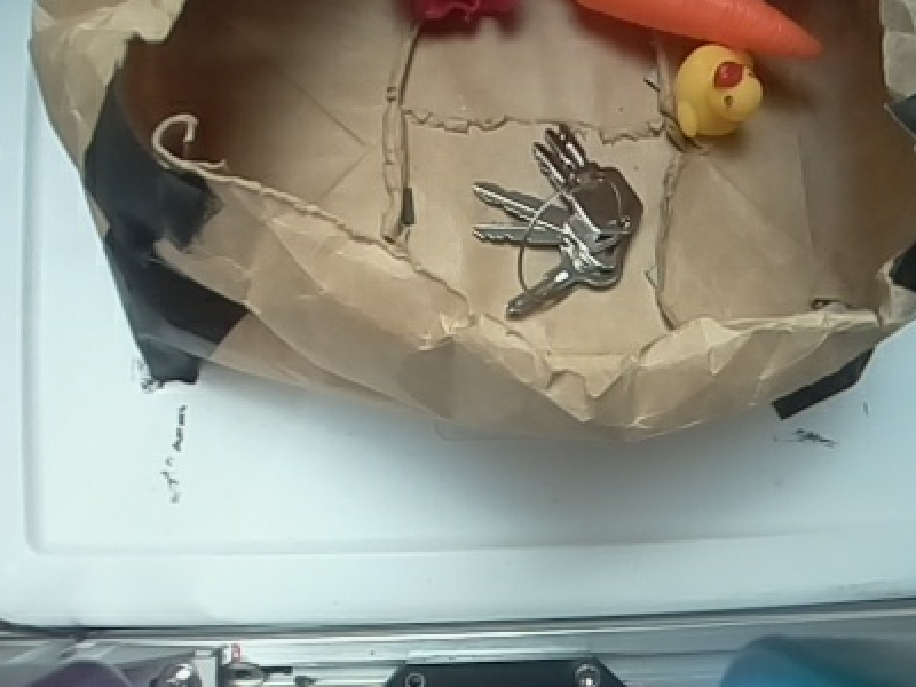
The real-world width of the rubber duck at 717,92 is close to 0.031 m.
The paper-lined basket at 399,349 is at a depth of 0.164 m.
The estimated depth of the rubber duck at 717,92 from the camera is 0.259 m.
